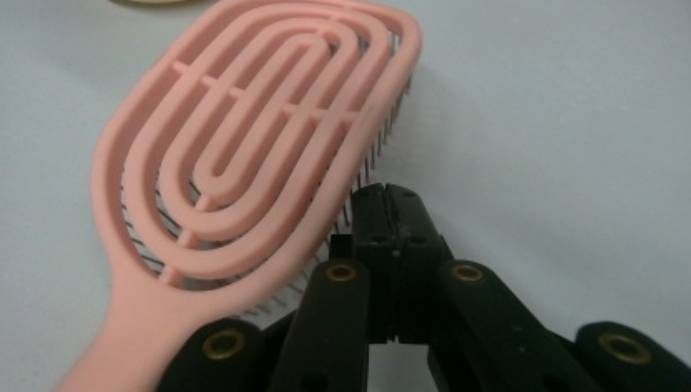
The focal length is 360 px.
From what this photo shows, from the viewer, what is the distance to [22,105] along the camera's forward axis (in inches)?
5.32

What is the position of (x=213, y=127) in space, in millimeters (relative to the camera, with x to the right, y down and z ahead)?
(-36, -19, 97)

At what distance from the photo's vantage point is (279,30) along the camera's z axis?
4.67 inches

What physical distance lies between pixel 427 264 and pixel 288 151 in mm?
43

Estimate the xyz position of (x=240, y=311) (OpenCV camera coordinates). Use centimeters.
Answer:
(-2.3, 2.5, 7.9)

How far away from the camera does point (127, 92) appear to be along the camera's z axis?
14.0 cm

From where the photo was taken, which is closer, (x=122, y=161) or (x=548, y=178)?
(x=122, y=161)

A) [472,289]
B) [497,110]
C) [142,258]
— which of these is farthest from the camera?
[497,110]

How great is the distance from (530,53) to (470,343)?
14.4cm

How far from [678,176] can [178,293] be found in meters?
0.172

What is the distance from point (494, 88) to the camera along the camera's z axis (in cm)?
14.7

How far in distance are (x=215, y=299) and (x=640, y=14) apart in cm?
22.0

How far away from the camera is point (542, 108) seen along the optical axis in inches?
5.68

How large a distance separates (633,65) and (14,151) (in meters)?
0.248

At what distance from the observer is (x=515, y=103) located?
0.475 feet

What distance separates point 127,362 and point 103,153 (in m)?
0.054

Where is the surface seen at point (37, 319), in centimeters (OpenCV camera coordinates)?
(-9.0, 3.6, 10.5)

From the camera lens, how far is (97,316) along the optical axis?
0.106 m

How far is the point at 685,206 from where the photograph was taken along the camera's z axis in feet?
0.422

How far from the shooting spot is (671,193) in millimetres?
131

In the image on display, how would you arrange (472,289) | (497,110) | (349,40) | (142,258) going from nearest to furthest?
(472,289)
(142,258)
(349,40)
(497,110)

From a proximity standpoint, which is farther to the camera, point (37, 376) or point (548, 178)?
point (548, 178)
